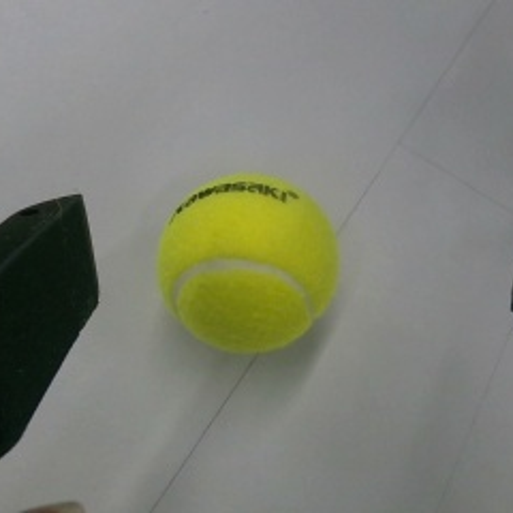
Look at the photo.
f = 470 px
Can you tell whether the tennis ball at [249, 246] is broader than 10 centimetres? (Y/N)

N

